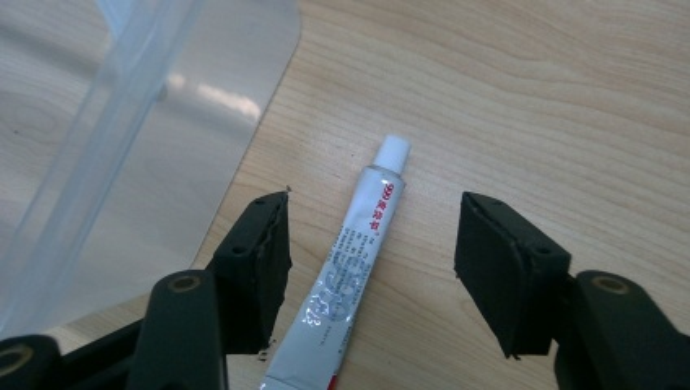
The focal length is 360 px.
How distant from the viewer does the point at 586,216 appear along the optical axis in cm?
17.3

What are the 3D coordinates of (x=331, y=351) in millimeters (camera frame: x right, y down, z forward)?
(-6, 71, 160)

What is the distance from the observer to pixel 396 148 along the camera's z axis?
0.558ft

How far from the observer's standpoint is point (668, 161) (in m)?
0.174

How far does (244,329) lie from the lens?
2.95 inches

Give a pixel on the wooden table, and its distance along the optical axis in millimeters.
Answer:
[570,98], 179 millimeters

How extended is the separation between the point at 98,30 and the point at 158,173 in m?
0.089

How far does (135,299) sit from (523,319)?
18.1 cm

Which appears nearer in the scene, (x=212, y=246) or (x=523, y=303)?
(x=523, y=303)

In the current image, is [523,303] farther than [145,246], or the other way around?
[145,246]

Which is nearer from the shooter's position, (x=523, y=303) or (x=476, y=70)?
(x=523, y=303)

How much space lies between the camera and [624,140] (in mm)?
176

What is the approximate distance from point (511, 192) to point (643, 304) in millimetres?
121

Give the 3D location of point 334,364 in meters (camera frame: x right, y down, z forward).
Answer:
(-0.004, 0.077, 0.159)

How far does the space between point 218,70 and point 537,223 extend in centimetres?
18.2

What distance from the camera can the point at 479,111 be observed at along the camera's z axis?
0.181 meters

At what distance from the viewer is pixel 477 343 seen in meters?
0.170

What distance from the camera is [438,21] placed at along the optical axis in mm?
186
